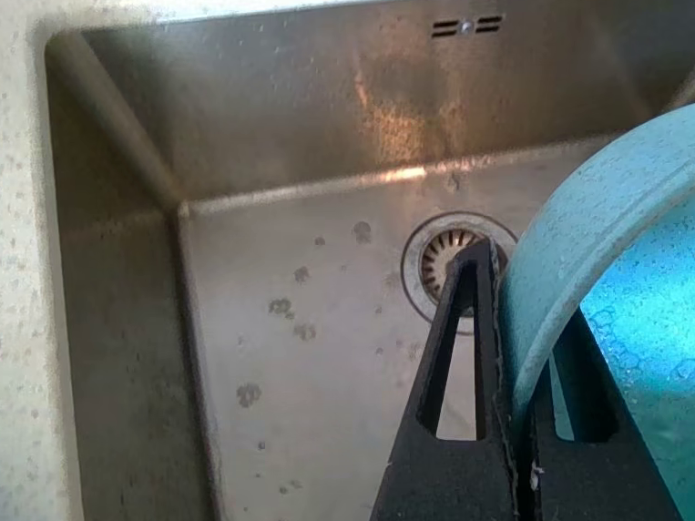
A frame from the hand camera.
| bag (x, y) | Not found |
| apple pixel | Not in view |
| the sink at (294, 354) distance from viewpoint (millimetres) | 501 |
